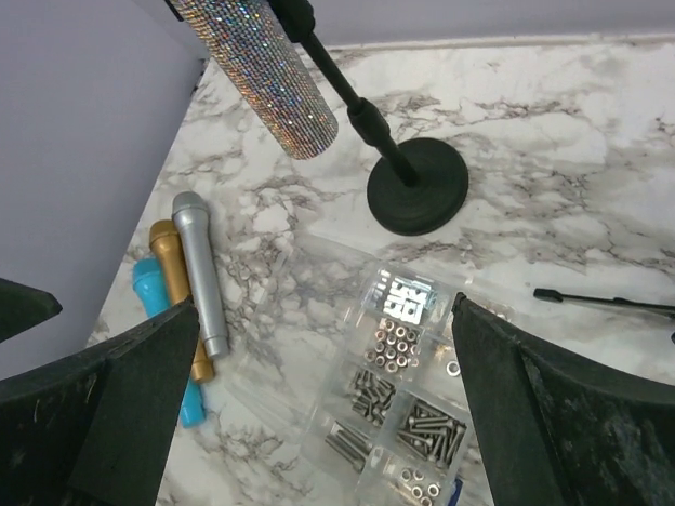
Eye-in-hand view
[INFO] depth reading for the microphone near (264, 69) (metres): 0.224
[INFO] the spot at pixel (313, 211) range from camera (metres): 0.517
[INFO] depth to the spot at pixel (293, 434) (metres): 0.442
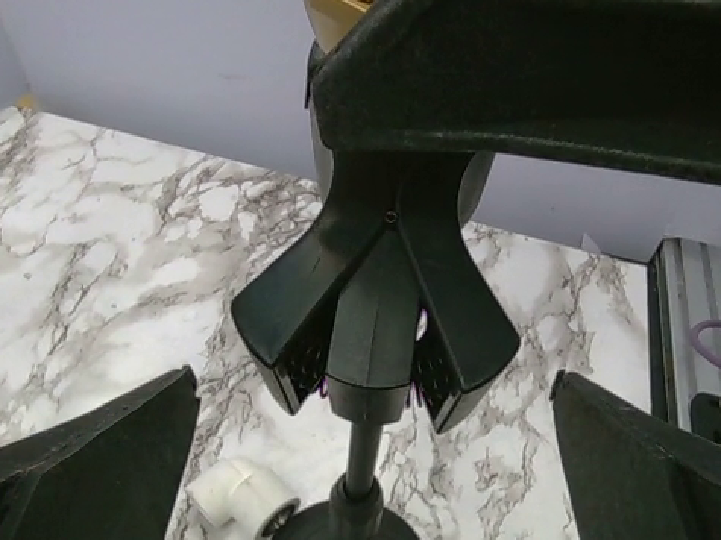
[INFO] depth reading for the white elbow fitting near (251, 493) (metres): 0.363
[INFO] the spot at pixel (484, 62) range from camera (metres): 0.085
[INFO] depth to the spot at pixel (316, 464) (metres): 0.417
